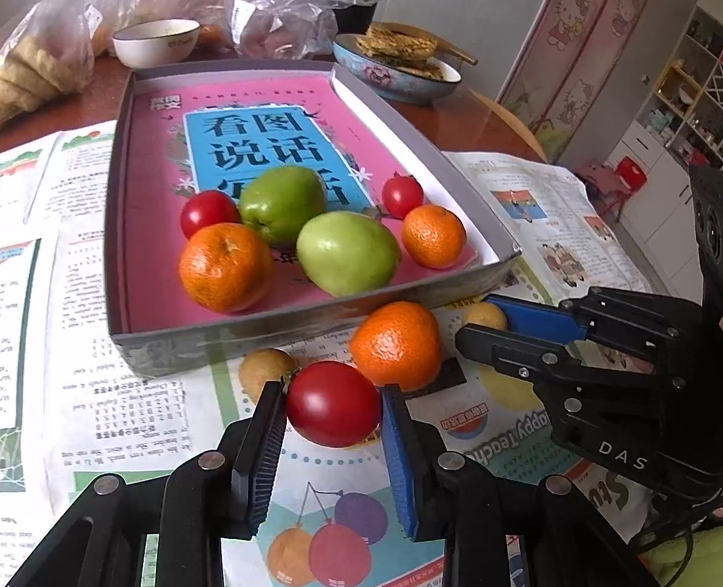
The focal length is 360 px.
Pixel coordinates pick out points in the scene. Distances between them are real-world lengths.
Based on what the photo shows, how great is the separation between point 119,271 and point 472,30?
158.5cm

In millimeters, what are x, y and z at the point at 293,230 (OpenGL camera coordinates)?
(-34, 32, -177)

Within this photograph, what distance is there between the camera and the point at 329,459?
144mm

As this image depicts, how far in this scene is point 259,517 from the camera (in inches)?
2.74

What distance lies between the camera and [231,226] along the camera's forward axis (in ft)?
0.490

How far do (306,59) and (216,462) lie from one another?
0.499 metres

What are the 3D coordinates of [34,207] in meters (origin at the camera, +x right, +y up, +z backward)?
(-0.234, 0.065, -0.172)

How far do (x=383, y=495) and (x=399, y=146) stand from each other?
266 millimetres

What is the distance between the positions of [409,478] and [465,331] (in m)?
0.101

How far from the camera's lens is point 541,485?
6.7cm

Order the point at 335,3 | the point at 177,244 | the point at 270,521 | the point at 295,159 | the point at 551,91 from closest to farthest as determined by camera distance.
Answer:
the point at 270,521, the point at 177,244, the point at 295,159, the point at 335,3, the point at 551,91

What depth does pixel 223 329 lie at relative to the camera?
0.130 m

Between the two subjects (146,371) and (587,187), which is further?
(587,187)

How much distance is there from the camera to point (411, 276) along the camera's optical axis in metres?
0.207

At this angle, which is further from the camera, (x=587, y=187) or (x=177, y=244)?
(x=587, y=187)

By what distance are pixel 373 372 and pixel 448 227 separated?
96 mm

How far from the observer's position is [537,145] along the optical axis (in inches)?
21.92

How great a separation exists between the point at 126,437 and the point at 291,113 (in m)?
0.296

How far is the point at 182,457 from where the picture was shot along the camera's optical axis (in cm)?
12.6

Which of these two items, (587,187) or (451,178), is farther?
(587,187)

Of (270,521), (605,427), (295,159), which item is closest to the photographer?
(605,427)

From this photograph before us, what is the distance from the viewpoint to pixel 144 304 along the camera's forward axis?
151 millimetres

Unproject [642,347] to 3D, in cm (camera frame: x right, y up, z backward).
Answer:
(14.8, -2.7, -14.4)
